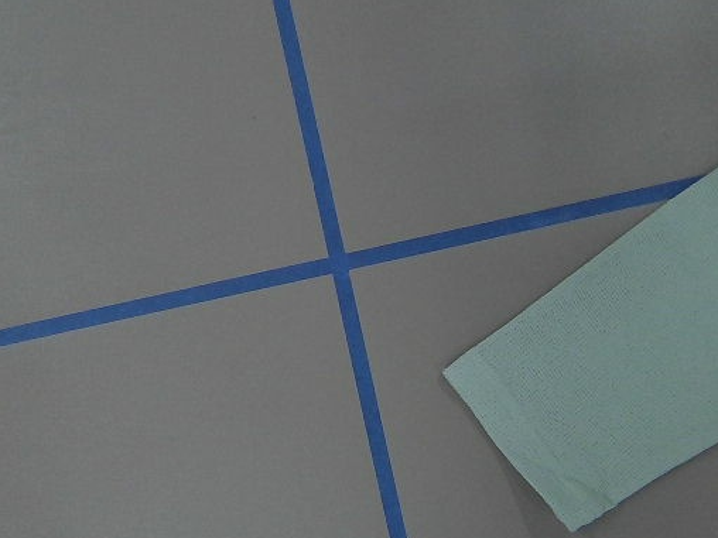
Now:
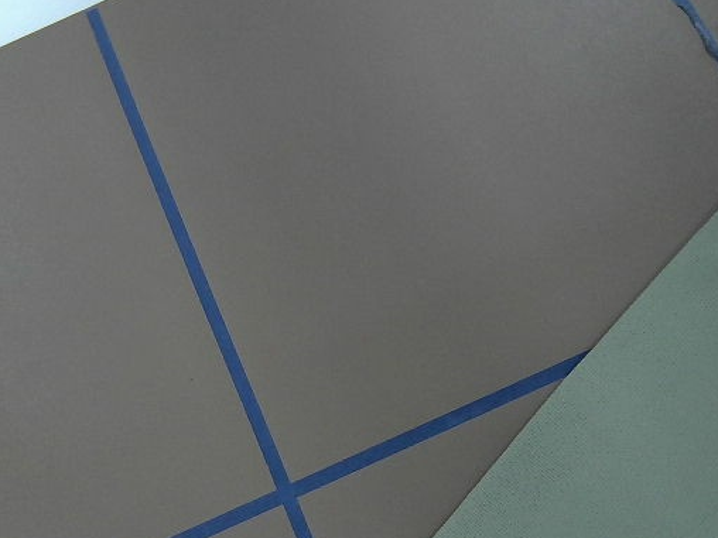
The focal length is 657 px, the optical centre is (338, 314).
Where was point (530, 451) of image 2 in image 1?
[613, 269]
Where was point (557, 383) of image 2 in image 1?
[659, 203]
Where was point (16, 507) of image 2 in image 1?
[40, 222]
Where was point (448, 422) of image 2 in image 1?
[531, 222]
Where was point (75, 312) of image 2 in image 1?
[134, 17]
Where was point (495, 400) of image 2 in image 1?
[587, 208]
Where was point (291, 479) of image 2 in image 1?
[347, 249]
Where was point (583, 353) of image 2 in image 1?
[694, 178]
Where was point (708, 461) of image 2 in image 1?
out of view
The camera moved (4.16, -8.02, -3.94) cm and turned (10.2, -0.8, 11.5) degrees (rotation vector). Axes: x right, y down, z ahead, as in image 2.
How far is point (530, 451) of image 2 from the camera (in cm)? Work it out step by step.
Same point in image 1: (613, 269)
Lens distortion: small
Corrected for the turn = (613, 269) rotated by (-10.2, 0.8, -11.5) degrees = (620, 330)
Parallax in y = 330 - 451 = -121 px
Pixels from centre = 330 - 314 = 16 px
Depth = (focal length * move down - pixels from centre * move ahead) / parallax = (657 * (-8.02) - 16 * (-3.94)) / (-121) = (-5269.14 - (-63.04)) / (-121) = -5206.1 / (-121) = 43.0 cm
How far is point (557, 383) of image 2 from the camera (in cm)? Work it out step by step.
Same point in image 1: (659, 203)
Lens distortion: small
Corrected for the turn = (659, 203) rotated by (-10.2, 0.8, -11.5) degrees = (646, 258)
Parallax in y = 258 - 383 = -125 px
Pixels from centre = 258 - 314 = -56 px
Depth = (focal length * move down - pixels from centre * move ahead) / parallax = (657 * (-8.02) - (-56) * (-3.94)) / (-125) = (-5269.14 - 220.64) / (-125) = -5489.78 / (-125) = 43.9 cm
